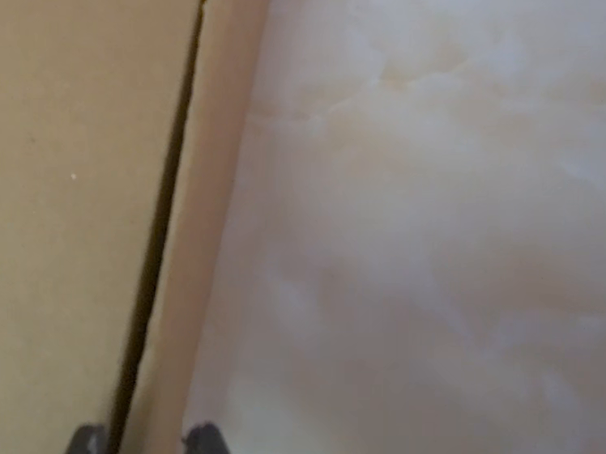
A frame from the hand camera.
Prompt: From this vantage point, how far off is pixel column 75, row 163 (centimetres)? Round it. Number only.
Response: 9

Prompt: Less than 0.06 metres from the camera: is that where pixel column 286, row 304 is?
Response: nope

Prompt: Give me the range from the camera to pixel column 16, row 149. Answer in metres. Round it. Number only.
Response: 0.09

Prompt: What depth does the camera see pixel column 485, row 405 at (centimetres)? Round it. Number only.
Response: 15

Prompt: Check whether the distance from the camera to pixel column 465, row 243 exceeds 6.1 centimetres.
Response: yep

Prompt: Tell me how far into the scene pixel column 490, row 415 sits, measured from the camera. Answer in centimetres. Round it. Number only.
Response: 15

